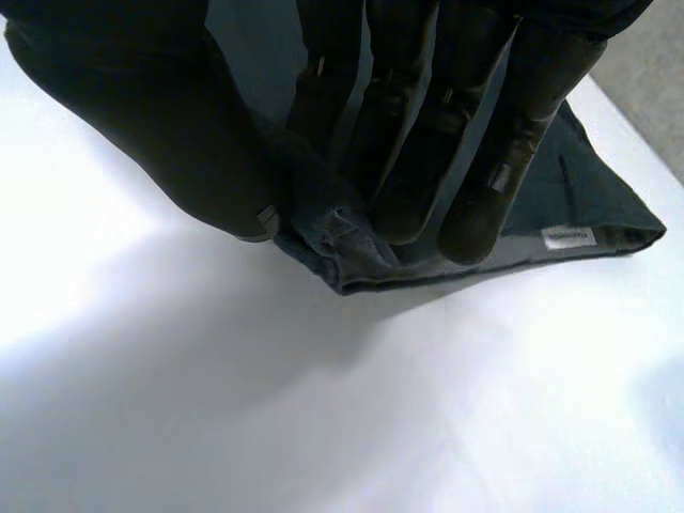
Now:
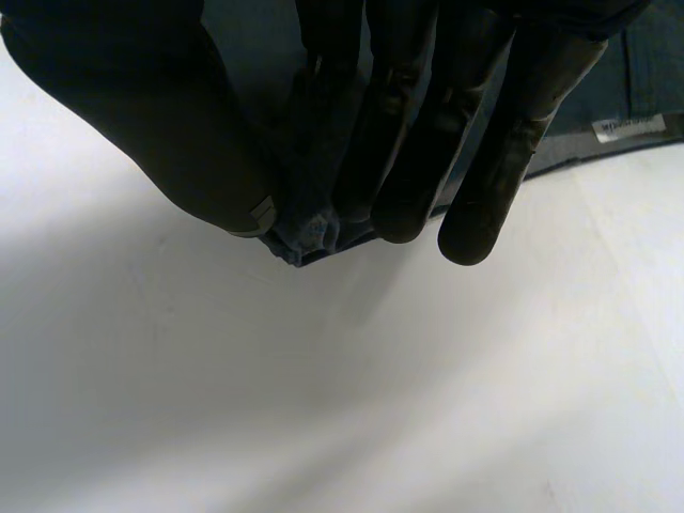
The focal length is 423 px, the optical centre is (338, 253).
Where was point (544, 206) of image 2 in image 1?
[382, 418]
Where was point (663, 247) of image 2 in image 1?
[535, 426]
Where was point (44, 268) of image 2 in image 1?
out of view
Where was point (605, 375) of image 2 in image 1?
out of view
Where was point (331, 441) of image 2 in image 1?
out of view
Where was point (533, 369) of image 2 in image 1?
out of view
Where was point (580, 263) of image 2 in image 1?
[437, 486]
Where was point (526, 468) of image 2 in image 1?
out of view
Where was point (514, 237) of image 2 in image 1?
[342, 479]
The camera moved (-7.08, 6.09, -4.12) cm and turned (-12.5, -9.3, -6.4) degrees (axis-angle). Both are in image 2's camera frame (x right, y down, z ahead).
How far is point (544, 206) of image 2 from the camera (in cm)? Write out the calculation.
Match in image 1: (382, 418)
Lens distortion: small
Without the rotation = (382, 418) rotated by (12.5, 9.3, 6.4) degrees = (435, 329)
Disparity in y = 329 - 206 = 123 px
Pixels from centre = 329 - 253 = 76 px
Depth = (focal length * move down - pixels from centre * move ahead) / disparity = (423 * 6.09 - 76 * (-4.12)) / 123 = (2576.07 - (-313.12)) / 123 = 2889.19 / 123 = 23.5 cm
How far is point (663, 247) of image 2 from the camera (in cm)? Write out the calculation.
Match in image 1: (535, 426)
Lens distortion: small
Without the rotation = (535, 426) rotated by (12.5, 9.3, 6.4) degrees = (592, 360)
Disparity in y = 360 - 247 = 113 px
Pixels from centre = 360 - 253 = 107 px
Depth = (focal length * move down - pixels from centre * move ahead) / disparity = (423 * 6.09 - 107 * (-4.12)) / 113 = (2576.07 - (-440.84)) / 113 = 3016.91 / 113 = 26.7 cm
